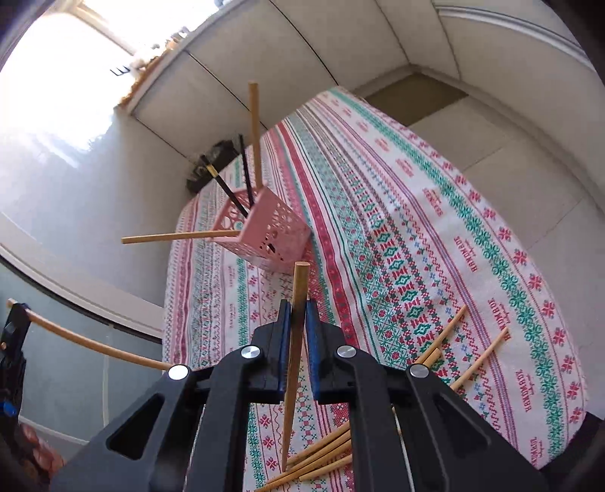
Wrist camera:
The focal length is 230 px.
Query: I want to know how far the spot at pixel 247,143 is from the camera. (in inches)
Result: 40.3 in
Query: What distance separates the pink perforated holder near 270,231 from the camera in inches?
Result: 10.0 in
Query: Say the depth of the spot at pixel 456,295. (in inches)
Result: 6.6 in
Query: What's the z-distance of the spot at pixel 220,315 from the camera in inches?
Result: 13.6 in
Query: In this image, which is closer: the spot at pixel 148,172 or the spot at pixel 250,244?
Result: The spot at pixel 250,244
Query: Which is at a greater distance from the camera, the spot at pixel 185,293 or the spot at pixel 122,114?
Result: The spot at pixel 122,114
